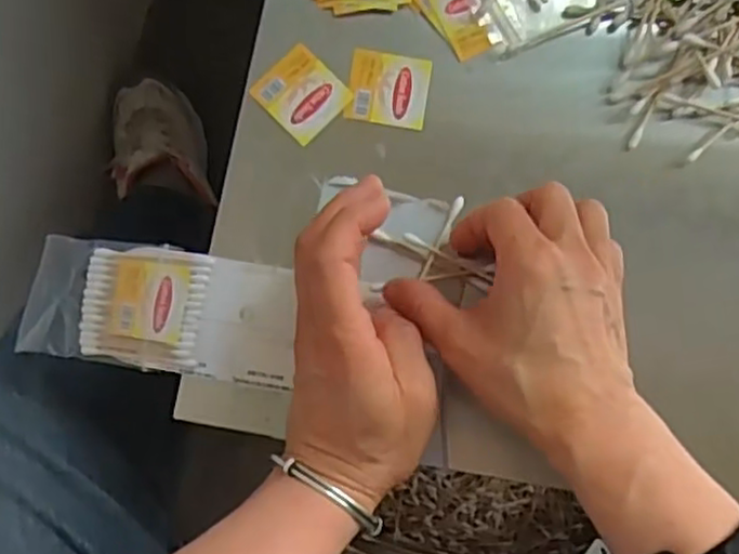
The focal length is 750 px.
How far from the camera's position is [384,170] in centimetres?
64.1

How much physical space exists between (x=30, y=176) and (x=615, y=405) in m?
0.690

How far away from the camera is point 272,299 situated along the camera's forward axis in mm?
398

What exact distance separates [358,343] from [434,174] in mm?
351

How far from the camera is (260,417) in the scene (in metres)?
0.388

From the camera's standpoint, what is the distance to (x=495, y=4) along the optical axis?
0.413 m

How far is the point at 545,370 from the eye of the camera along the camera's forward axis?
1.036 ft

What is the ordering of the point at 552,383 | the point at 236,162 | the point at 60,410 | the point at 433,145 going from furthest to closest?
the point at 433,145, the point at 60,410, the point at 236,162, the point at 552,383

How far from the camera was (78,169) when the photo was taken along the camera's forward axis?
0.846m

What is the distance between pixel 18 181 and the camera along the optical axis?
79.2 cm

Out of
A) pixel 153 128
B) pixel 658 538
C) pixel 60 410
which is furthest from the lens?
pixel 153 128

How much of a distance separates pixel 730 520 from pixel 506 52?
0.258 meters

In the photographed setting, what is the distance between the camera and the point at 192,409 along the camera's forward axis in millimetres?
390

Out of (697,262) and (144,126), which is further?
(144,126)

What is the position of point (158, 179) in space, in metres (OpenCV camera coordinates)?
(-0.214, -0.100, 0.773)

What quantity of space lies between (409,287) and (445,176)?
29.2 cm

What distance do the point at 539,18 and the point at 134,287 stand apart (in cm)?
26.5

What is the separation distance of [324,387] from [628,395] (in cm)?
13.0

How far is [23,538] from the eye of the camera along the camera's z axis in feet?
1.301

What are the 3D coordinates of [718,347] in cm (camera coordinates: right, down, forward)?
(19.0, 3.9, 40.3)

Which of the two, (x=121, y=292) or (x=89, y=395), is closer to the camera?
(x=121, y=292)

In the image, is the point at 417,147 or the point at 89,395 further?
the point at 417,147

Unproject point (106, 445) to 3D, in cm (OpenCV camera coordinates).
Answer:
(-15.9, 10.2, 46.1)
